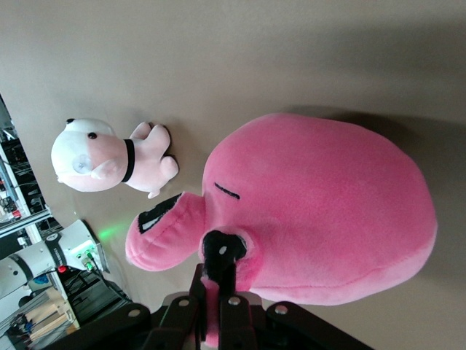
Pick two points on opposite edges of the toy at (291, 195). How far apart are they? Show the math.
True span ≈ 13.5 cm
Edge pixels: (266, 299), (310, 117)
Span in the image = √((310 − 266)² + (299 − 117)²) = 187 px
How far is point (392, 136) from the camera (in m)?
0.249
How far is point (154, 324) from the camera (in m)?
0.110
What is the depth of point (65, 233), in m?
1.056
